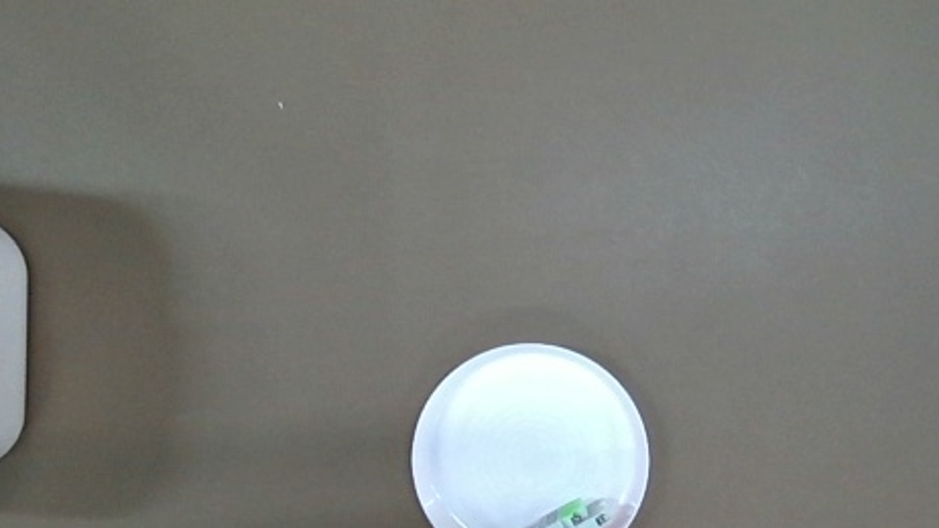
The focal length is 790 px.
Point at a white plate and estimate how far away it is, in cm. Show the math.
Pixel: (527, 431)
Edges: (413, 459), (649, 459)
Apparent span = 649 - 413 = 236 px
Actual span: about 18.4 cm
Distance = focal length * actual span / apparent span = 790 * 18.4 / 236 = 61.6 cm
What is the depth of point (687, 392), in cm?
62.3
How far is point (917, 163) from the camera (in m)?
0.607
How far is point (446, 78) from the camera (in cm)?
59.9
